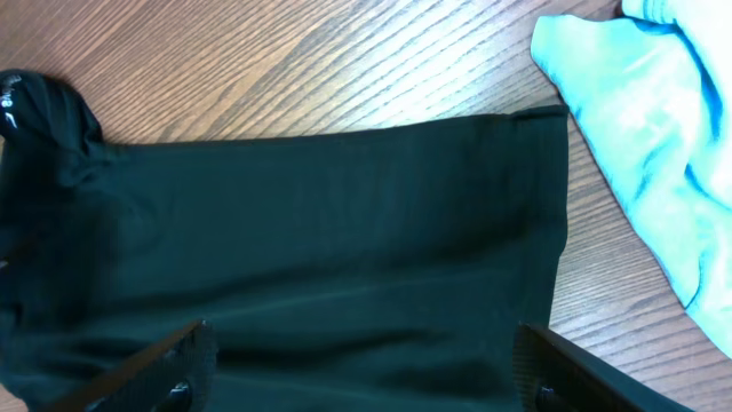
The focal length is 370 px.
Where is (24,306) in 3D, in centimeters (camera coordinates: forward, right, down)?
(41.8, -38.4, 11.5)

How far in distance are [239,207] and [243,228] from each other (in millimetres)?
19

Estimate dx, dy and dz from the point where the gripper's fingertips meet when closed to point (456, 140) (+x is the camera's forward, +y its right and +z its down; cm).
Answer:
(17.9, 7.0, -8.2)

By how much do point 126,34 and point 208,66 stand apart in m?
0.09

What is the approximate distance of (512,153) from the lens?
0.27 meters

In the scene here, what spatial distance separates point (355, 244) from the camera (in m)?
0.31

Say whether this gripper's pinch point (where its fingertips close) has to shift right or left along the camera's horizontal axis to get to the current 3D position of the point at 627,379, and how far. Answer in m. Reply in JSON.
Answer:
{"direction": "right", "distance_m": 0.045}

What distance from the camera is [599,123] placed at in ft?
0.76

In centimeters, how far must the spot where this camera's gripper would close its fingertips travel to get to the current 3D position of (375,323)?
23.7

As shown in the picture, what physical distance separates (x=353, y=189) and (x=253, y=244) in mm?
112

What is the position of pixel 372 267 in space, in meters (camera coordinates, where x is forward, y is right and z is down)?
(0.314, 0.008, 0.053)

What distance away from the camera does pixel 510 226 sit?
277mm

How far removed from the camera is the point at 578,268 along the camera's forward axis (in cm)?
27.2

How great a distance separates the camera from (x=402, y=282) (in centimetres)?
30.8

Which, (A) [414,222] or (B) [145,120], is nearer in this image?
(A) [414,222]

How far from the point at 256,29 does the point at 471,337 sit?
0.30 meters

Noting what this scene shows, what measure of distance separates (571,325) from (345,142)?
0.23 meters

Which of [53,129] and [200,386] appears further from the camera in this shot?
[53,129]

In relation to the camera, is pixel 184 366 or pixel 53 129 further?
pixel 53 129

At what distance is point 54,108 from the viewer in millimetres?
349

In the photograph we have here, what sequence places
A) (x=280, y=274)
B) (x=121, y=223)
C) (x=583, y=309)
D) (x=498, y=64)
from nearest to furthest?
(x=498, y=64) → (x=583, y=309) → (x=280, y=274) → (x=121, y=223)

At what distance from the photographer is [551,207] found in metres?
0.27

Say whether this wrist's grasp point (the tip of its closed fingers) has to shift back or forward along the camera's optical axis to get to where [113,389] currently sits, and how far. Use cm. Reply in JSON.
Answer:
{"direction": "back", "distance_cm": 3.6}

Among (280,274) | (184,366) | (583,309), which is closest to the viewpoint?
(184,366)

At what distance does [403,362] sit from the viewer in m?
0.32

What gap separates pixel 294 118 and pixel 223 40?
87mm

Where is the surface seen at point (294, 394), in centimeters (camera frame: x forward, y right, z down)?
(34.7, -6.4, 17.8)
